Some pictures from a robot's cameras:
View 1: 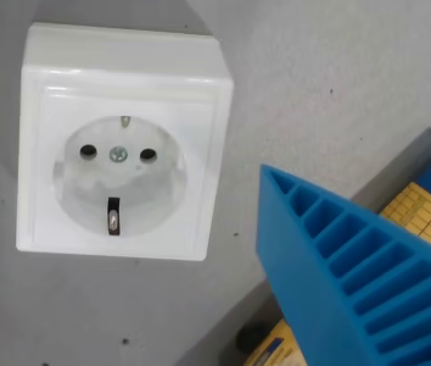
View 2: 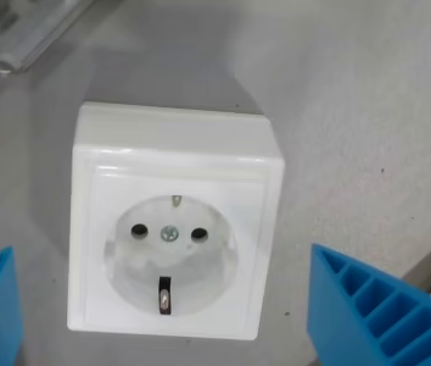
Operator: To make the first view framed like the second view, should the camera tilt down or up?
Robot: up
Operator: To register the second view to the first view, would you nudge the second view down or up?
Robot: up
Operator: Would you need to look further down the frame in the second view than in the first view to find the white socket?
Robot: yes
